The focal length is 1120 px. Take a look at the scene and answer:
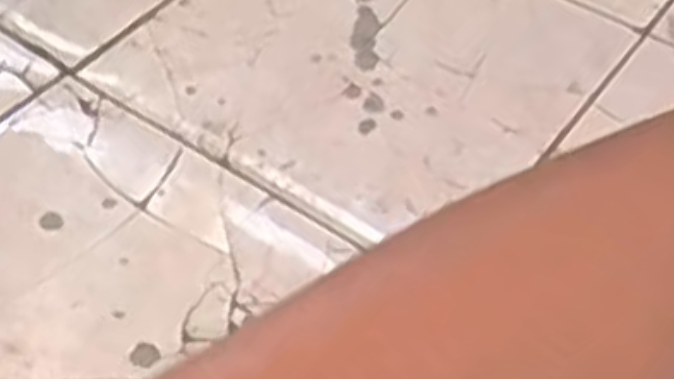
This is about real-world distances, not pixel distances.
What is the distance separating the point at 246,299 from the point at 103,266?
117mm

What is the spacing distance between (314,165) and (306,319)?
0.73 metres

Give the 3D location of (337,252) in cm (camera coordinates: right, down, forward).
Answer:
(-0.1, 5.2, 94.5)

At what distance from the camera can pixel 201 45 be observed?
1095 millimetres

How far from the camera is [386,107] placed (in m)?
1.05

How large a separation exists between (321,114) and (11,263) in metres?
0.32

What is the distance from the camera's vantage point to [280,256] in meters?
0.93

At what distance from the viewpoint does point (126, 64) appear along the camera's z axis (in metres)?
1.07

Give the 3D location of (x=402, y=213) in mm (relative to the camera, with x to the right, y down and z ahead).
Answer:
(55, 20, 978)

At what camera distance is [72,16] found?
110.3 cm

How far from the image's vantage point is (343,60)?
1086 millimetres

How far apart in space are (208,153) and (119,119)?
9.3cm

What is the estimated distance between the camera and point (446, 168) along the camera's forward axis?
39.79 inches

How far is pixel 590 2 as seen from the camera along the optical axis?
117.3 centimetres

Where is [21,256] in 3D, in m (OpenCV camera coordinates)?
(-0.255, 0.054, 0.901)

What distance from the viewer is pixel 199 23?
3.662 feet

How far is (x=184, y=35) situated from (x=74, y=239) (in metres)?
0.28
